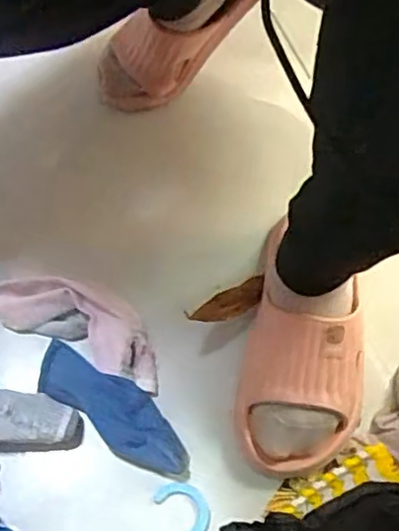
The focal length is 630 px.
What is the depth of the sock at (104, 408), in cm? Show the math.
Edges: (45, 352), (189, 472)
Real size ≈ 16.3 cm
Size in the image = √((189 - 45)² + (472 - 352)²) = 187 px
Distance = focal length · real size / size in the image = 630 · 16.3 / 187 = 54.9 cm
